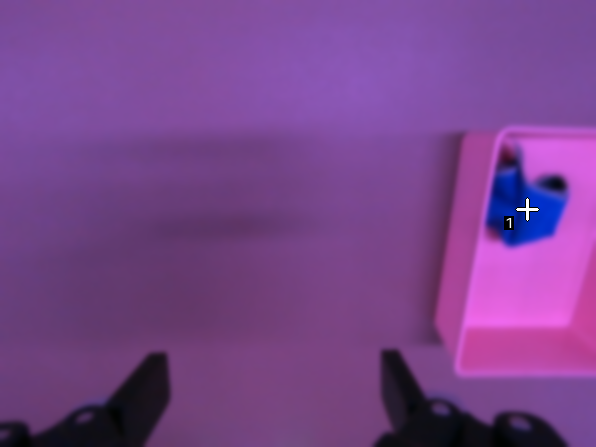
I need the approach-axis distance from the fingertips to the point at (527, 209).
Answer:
0.288 m
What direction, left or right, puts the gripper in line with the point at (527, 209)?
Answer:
Right
